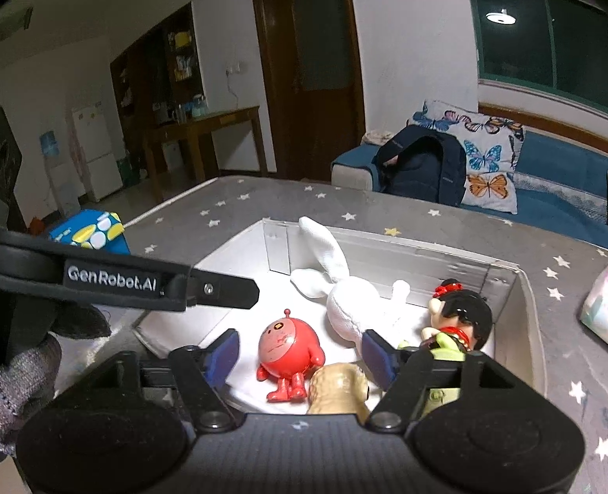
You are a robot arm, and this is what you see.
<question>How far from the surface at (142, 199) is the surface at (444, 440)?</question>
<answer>146.1 in</answer>
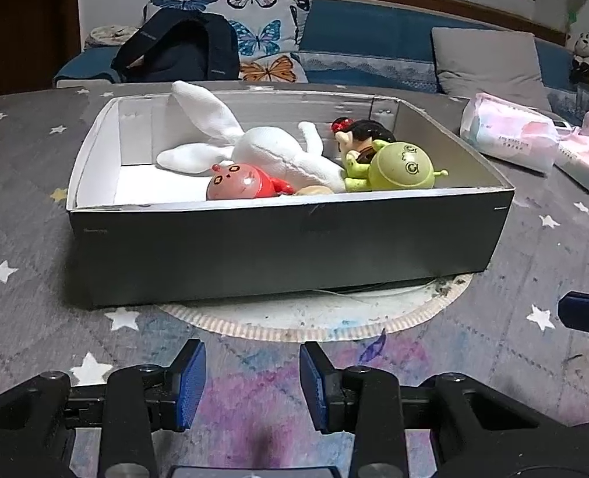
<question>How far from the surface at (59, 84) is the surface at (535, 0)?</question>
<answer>118.6 in</answer>
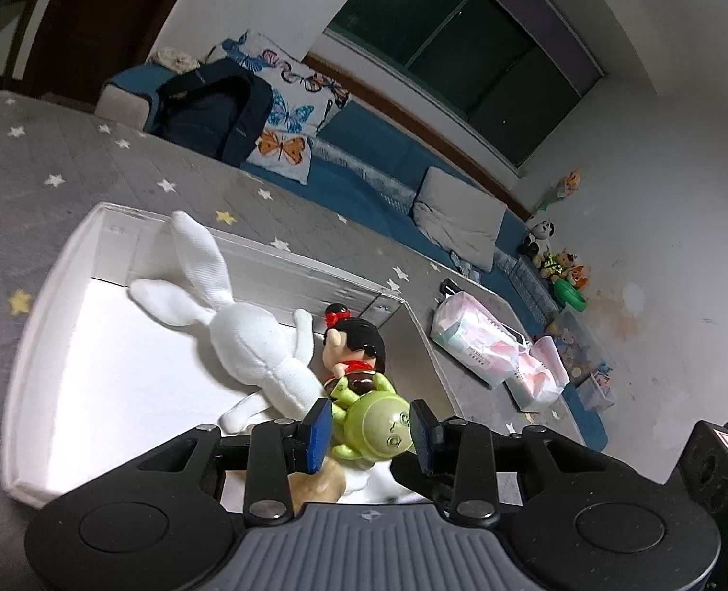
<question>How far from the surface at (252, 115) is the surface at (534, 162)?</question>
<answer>101.0 in</answer>
